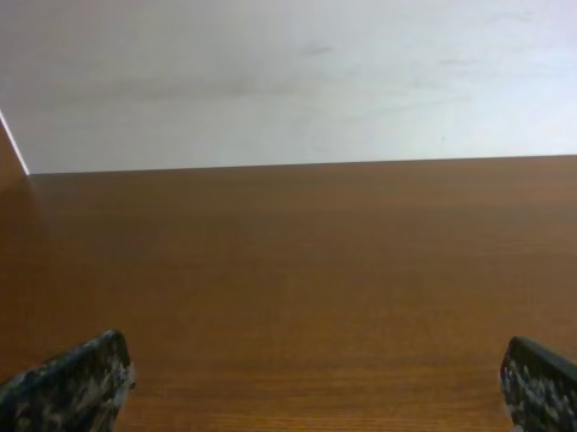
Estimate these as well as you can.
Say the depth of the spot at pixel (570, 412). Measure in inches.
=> About 2.7 in
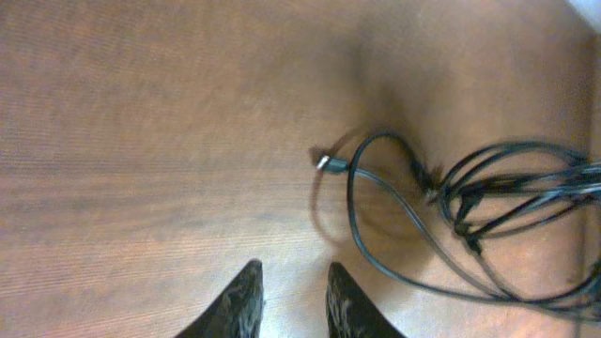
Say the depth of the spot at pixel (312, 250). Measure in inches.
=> About 10.5 in
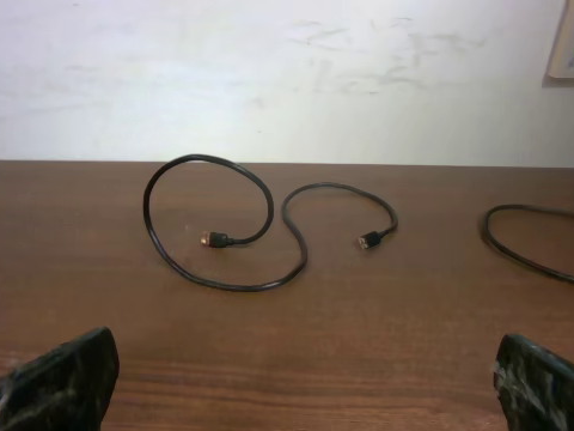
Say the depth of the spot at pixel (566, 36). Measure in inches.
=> About 19.0 in
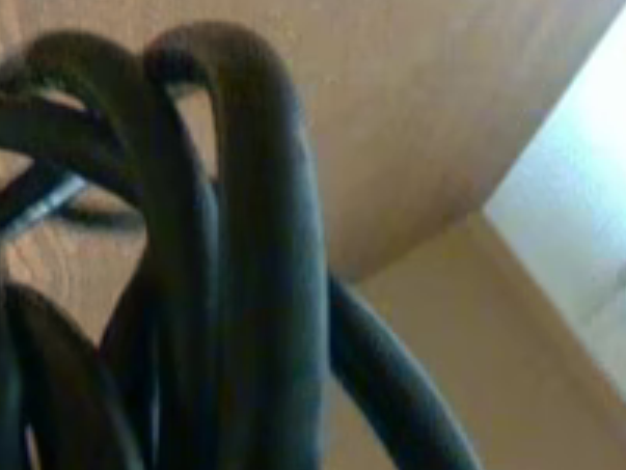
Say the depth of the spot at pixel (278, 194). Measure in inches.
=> About 3.0 in
